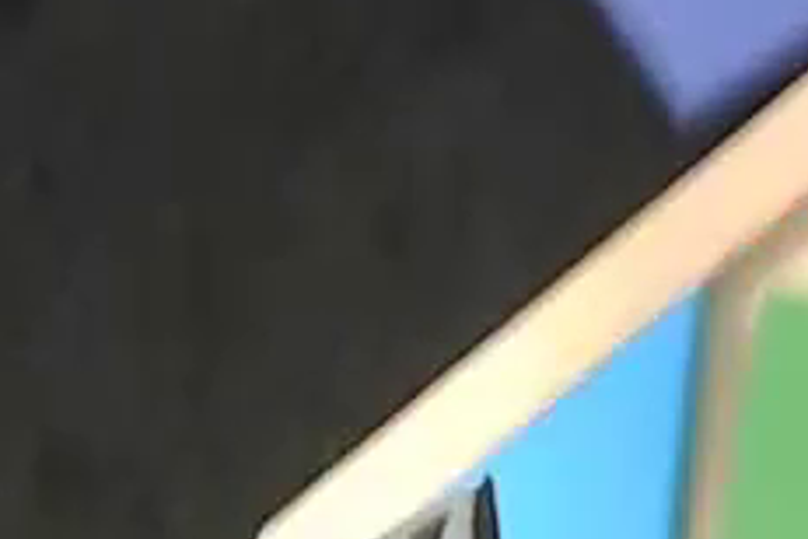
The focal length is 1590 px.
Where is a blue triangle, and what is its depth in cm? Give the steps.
Location: (592, 488)
Edges: (526, 430), (686, 444)
Apparent span = sqrt((686 - 526)^2 + (444 - 430)^2) = 161 px
True span: about 1.8 cm
Distance = focal length * true span / apparent span = 1590 * 1.8 / 161 = 17.8 cm
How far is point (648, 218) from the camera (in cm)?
17.9
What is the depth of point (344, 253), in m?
0.189
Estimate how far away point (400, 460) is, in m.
0.180
